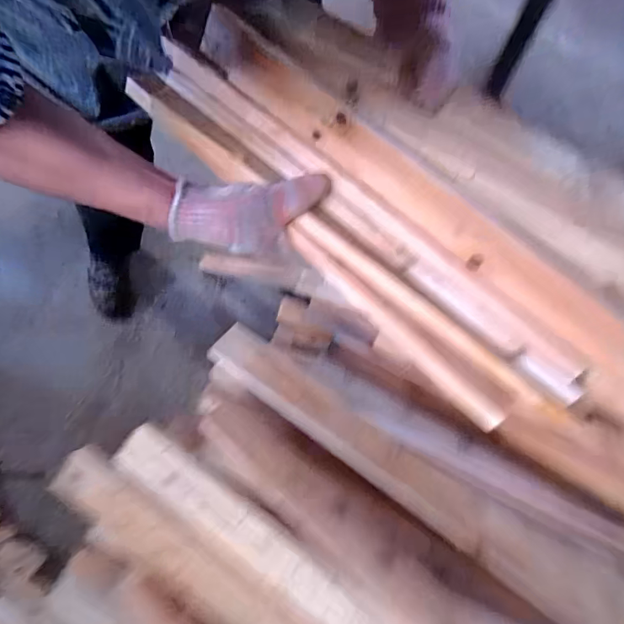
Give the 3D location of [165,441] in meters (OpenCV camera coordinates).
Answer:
(-0.139, 0.122, 0.411)

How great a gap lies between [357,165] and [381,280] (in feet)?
0.35

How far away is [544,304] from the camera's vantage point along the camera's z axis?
0.36 meters

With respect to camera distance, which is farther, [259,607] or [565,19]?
[565,19]

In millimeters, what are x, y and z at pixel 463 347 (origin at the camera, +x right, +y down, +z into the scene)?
(132, 31, 379)

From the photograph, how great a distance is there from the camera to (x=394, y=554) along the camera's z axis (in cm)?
37.8

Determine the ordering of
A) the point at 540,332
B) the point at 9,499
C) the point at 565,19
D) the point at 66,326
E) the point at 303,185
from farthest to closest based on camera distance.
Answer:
the point at 565,19, the point at 66,326, the point at 9,499, the point at 303,185, the point at 540,332

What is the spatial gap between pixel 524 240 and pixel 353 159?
16.3 centimetres

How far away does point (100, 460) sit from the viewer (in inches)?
16.35

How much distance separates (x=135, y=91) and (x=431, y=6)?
0.991ft

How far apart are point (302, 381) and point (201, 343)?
2.316 ft

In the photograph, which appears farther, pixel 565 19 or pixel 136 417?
pixel 565 19

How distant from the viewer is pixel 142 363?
3.606 feet

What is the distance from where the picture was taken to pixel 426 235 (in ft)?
1.26

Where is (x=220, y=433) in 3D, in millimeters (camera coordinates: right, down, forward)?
(-88, 117, 417)

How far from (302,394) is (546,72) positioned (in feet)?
4.77

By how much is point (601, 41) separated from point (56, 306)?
173.5 centimetres

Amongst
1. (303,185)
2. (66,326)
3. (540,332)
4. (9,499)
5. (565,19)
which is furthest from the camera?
(565,19)

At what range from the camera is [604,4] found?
50.85 inches

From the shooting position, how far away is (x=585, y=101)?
1357 mm

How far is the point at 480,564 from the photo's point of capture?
15.83 inches

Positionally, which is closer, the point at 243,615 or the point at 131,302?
the point at 243,615

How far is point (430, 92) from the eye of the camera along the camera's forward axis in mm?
389
